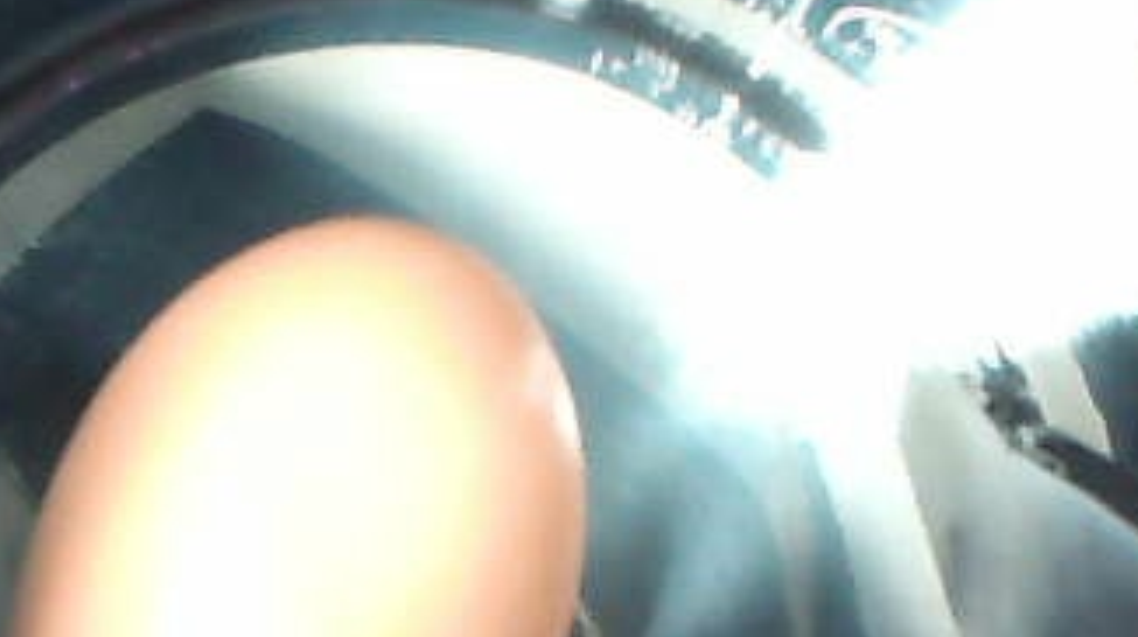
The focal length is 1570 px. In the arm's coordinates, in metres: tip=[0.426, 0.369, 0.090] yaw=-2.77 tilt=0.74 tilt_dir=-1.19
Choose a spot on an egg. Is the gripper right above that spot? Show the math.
Egg: pixel (299, 572)
Spot straight below the gripper: (376, 411)
Error right in the picture ≈ -0.006 m
Error up in the picture ≈ -0.015 m
Picture right, in the arm's axes = (cos(yaw), sin(yaw)) = (cos(-2.77), sin(-2.77)) = (-0.932, -0.363)
Picture up, in the arm's axes = (-sin(yaw), cos(yaw)) = (0.363, -0.932)
Move = error right × picture right + error up × picture up = -0.006 × (-0.932, -0.363) + (-0.015) × (0.363, -0.932) = (0.000, 0.016) m
Target = tip + move = (0.426, 0.369) + (0.000, 0.016) = (0.426, 0.385) m
Distance to move = √(0.000² + 0.016²) = 0.016 m
Lined up (within 0.02 m)? 0.016 < 0.02, so yes
